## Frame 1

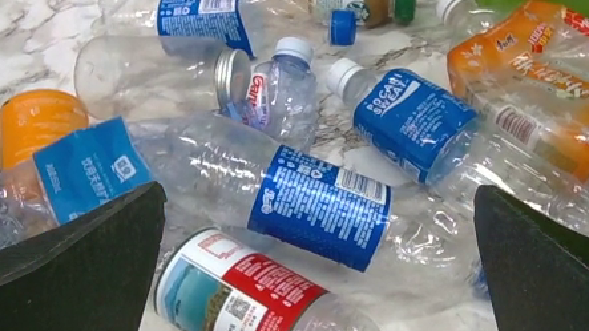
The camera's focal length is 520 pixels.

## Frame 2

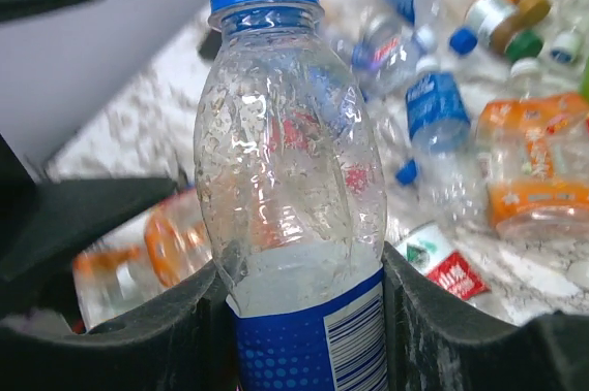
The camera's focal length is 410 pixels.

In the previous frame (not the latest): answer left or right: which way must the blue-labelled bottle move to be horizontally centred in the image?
left
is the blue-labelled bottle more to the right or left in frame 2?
right
